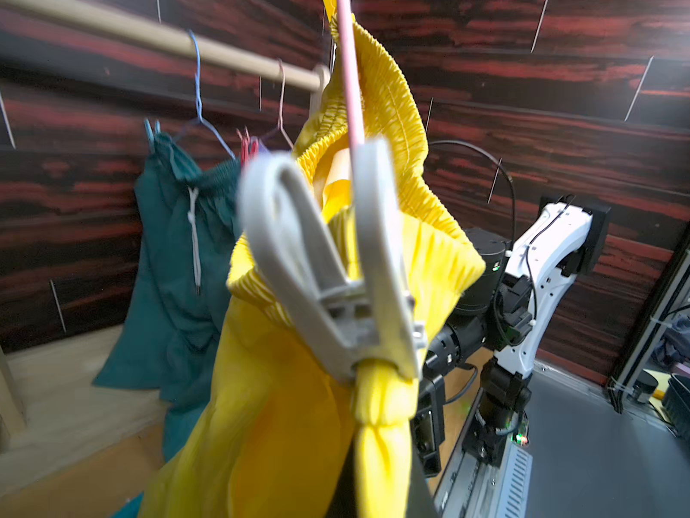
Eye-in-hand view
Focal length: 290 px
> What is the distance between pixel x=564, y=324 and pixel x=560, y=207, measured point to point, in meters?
0.479 m.
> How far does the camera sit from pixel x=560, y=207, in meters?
0.403 m.
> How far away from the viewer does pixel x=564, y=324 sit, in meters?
0.720 m.
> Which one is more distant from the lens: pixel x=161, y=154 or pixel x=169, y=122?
Pixel x=169, y=122.
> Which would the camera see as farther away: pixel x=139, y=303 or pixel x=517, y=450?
Pixel x=139, y=303.
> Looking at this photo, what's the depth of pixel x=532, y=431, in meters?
0.567 m.
